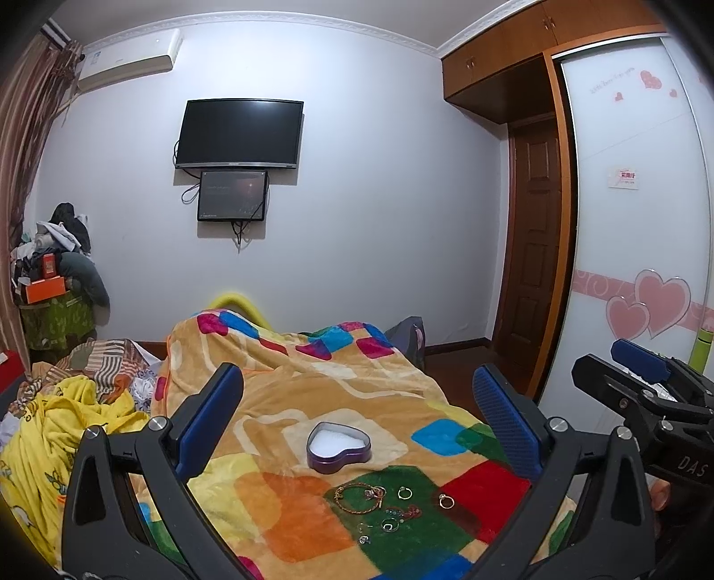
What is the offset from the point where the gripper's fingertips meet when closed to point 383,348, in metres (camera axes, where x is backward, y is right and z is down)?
(-0.824, 0.090, 0.181)

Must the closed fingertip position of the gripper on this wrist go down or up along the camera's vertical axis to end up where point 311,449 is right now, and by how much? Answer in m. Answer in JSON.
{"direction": "down", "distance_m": 0.205}

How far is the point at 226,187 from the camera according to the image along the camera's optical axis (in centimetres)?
132.9

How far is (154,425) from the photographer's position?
6.1 centimetres

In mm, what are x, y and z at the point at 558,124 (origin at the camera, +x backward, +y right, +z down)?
(-872, 967, -786)

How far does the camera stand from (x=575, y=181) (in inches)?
35.42

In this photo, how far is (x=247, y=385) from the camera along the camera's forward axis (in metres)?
0.59

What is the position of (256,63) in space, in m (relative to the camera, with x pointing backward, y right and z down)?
(-1.246, -0.656, -1.456)

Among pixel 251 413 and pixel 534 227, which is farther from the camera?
pixel 534 227

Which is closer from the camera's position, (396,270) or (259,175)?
(259,175)

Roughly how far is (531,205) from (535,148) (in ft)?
1.61

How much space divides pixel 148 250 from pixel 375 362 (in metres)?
1.46

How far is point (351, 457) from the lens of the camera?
358 mm

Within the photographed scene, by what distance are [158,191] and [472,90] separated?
2.18 meters

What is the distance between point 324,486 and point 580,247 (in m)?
1.31

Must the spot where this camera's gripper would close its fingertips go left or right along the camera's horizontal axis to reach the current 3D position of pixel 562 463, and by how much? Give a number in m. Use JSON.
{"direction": "right", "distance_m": 0.056}

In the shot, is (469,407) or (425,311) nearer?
(469,407)

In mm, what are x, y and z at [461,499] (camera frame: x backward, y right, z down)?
(-270, 141, 288)

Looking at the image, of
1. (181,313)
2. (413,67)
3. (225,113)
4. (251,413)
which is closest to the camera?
(251,413)

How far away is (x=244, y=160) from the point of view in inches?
52.38

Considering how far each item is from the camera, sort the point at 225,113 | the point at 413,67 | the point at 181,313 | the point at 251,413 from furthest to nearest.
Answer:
1. the point at 413,67
2. the point at 181,313
3. the point at 225,113
4. the point at 251,413

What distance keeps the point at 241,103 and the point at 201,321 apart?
1299 mm

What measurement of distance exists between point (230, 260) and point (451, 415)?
1.44 metres

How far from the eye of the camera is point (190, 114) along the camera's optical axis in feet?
3.74

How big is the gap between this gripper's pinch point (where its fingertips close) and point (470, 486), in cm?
33.5

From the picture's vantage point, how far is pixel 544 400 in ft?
3.56

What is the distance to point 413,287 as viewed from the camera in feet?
6.36
